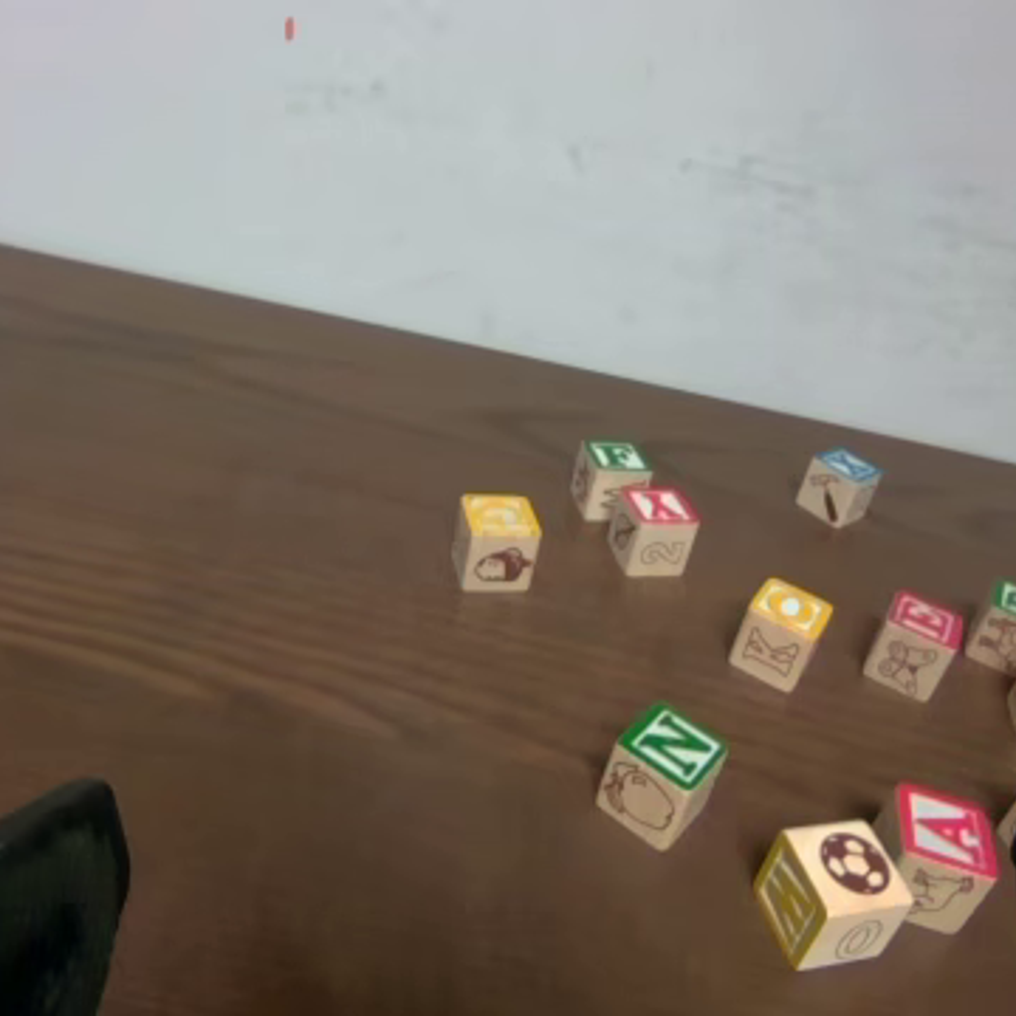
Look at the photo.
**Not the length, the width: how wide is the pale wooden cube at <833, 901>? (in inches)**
Approximately 1.6 inches.

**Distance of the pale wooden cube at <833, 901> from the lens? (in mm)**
258 millimetres.

